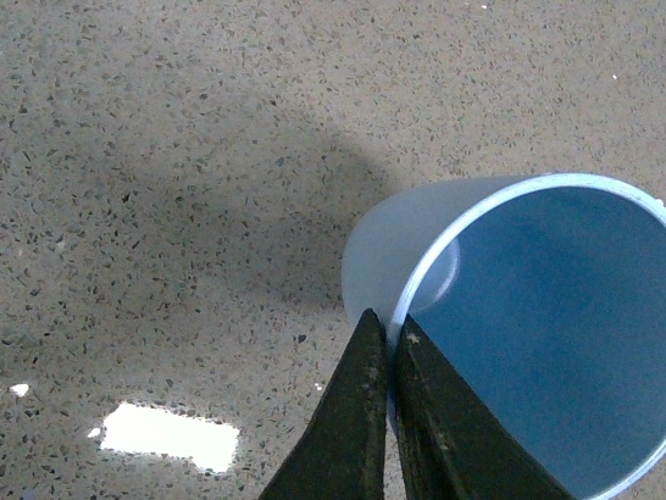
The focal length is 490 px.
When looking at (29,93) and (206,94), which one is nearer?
(29,93)

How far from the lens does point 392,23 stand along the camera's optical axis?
0.778 ft

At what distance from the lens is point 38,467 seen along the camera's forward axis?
6.35 inches

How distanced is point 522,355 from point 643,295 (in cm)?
4.4

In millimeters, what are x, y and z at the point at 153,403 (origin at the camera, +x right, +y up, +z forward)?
(-66, -56, 179)

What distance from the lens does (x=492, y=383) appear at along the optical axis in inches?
5.95

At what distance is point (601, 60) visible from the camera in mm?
321

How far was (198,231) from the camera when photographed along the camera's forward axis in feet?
0.617

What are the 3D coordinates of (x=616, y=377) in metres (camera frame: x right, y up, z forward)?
(0.073, -0.033, 0.124)

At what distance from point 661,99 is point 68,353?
411 mm

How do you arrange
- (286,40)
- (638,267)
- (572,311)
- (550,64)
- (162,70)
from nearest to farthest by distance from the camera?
(638,267) < (572,311) < (162,70) < (286,40) < (550,64)

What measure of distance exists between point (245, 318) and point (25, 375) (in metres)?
0.077

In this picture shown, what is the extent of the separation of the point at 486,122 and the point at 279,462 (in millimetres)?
200

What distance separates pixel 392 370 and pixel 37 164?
143 millimetres

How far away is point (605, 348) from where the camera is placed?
0.423 ft

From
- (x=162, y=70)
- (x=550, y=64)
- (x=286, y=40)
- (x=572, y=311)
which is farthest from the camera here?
(x=550, y=64)

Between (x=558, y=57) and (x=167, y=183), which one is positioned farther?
(x=558, y=57)

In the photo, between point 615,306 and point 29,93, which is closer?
point 615,306

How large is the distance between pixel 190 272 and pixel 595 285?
0.137 metres

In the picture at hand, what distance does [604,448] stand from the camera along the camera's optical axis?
0.116 metres

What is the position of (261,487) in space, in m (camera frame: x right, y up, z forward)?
(-0.029, -0.096, 0.197)

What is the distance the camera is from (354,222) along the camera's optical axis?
0.222 meters

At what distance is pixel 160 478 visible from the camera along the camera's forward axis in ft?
0.587
